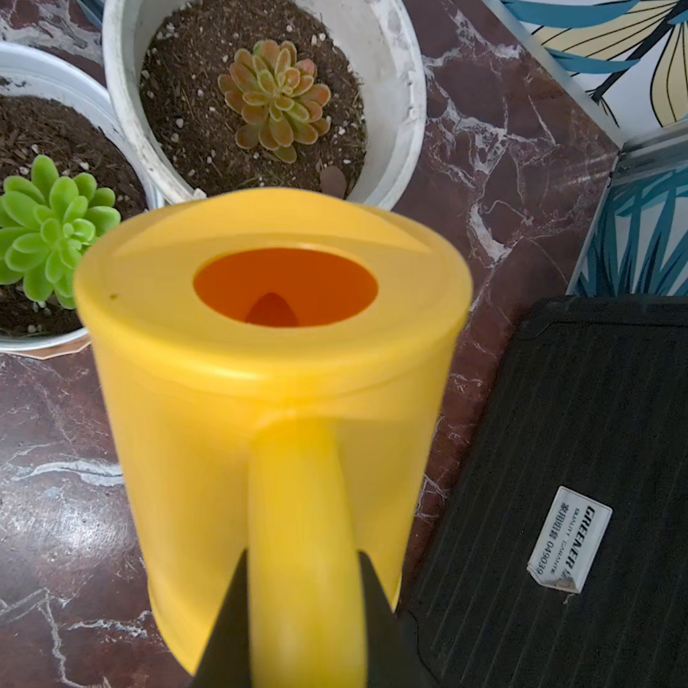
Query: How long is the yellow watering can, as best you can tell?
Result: Somewhere around 13.4 centimetres.
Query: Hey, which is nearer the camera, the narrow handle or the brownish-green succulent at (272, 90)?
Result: Should be the narrow handle.
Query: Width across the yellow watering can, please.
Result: Best guess: 7.4 centimetres.
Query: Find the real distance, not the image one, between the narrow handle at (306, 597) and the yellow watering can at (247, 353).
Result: That's roughly 3.4 centimetres.
